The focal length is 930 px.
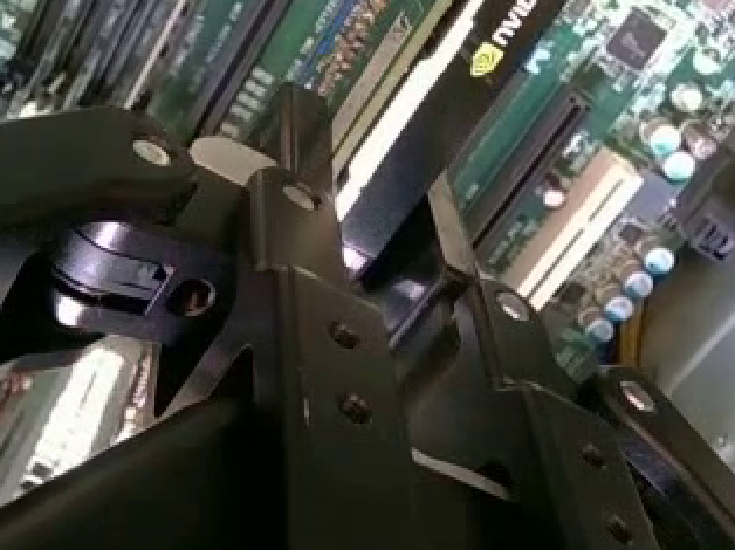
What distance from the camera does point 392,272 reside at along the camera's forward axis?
0.141 meters

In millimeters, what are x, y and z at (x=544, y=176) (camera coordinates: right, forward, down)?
(47, 249, -26)

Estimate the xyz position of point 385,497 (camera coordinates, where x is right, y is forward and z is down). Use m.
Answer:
(0.001, 0.076, 0.018)

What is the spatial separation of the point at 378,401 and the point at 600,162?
179mm

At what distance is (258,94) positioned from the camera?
0.242 meters

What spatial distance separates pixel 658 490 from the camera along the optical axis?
0.368 feet

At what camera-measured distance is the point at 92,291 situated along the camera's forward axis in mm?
102

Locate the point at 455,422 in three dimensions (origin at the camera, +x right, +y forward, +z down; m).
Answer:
(0.010, 0.111, 0.017)

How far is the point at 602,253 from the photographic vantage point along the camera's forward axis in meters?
0.268

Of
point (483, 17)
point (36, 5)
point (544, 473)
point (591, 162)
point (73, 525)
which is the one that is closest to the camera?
point (73, 525)

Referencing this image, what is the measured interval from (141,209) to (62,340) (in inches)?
0.67

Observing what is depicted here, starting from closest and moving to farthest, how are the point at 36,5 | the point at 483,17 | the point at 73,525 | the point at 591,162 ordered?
1. the point at 73,525
2. the point at 483,17
3. the point at 36,5
4. the point at 591,162

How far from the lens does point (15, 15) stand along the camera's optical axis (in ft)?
0.754

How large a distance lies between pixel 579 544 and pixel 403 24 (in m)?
0.081

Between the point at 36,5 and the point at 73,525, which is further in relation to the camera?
the point at 36,5

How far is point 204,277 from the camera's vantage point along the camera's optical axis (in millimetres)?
108

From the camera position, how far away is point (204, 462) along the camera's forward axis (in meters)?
0.078

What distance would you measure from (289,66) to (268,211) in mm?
138

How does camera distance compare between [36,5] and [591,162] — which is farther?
[591,162]

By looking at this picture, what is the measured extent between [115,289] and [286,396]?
1.26 inches

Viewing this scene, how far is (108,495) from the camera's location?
0.071 metres
